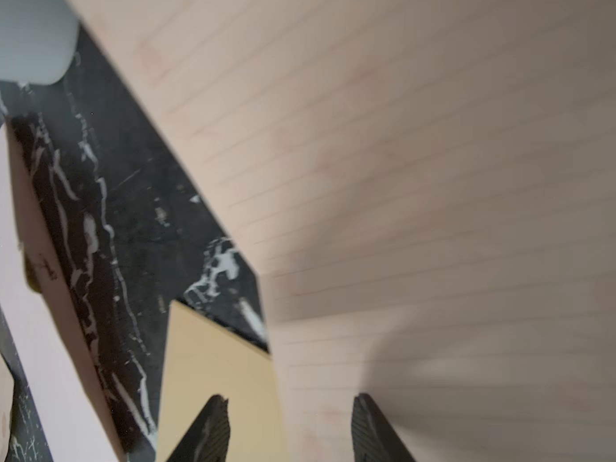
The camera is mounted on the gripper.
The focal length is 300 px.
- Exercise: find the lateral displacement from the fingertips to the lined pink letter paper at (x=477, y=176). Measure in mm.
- Right by 48 mm
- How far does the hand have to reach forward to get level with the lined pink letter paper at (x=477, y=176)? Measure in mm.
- 13 mm
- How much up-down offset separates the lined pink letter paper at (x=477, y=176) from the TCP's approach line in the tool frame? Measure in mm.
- Up by 67 mm
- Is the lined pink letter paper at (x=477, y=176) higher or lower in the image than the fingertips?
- Higher
